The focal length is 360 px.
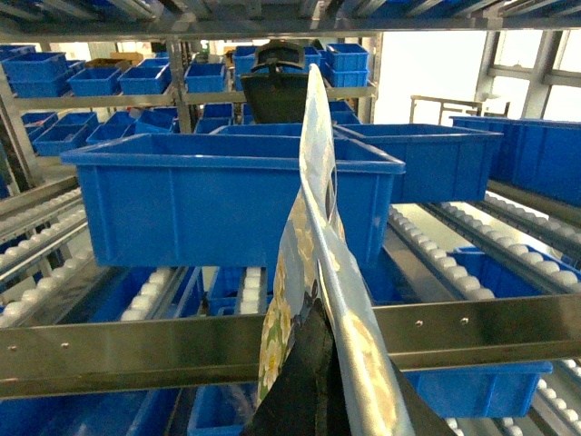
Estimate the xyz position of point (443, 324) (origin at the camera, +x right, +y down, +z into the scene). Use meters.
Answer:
(0.179, 0.122, 0.450)

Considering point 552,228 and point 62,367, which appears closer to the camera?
point 62,367

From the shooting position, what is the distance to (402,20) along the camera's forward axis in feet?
3.49

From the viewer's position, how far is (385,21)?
3.490 feet

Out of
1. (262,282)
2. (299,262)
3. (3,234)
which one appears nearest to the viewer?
(299,262)

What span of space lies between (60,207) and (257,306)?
0.85 metres

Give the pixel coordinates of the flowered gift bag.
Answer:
(313, 273)

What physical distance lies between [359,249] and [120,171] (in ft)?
1.19

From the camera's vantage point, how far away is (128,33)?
3.314 ft

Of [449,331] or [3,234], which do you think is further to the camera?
[3,234]

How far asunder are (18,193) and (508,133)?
1.39 metres

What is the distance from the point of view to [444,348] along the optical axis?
0.43 m

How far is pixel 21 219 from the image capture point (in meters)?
0.92

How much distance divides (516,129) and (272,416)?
3.755 feet

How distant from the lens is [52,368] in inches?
16.88

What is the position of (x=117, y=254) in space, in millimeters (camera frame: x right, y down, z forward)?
(-275, 43, 548)

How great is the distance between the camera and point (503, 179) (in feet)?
3.48

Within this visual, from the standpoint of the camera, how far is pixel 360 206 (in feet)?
1.75
